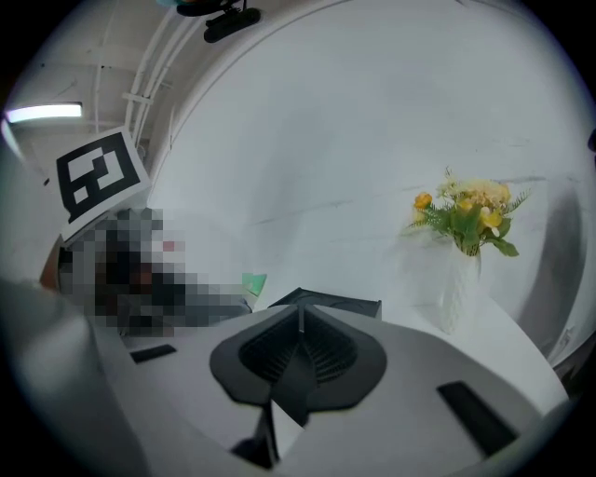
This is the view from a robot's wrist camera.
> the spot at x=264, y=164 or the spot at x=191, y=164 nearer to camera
The spot at x=264, y=164
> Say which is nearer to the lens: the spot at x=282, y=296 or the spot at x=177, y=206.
The spot at x=282, y=296
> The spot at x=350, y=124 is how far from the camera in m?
0.323m
